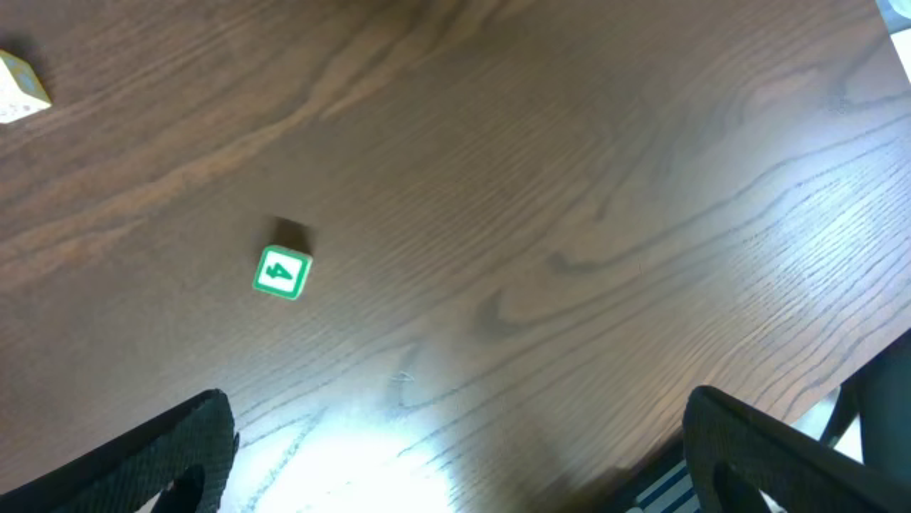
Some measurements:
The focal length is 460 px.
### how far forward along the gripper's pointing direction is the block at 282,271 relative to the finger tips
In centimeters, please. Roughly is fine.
20

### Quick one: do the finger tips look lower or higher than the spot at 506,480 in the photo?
higher

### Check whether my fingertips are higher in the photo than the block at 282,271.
no

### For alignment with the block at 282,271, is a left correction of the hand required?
yes

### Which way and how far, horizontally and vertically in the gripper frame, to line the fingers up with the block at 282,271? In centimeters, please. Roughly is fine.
left 11 and down 7

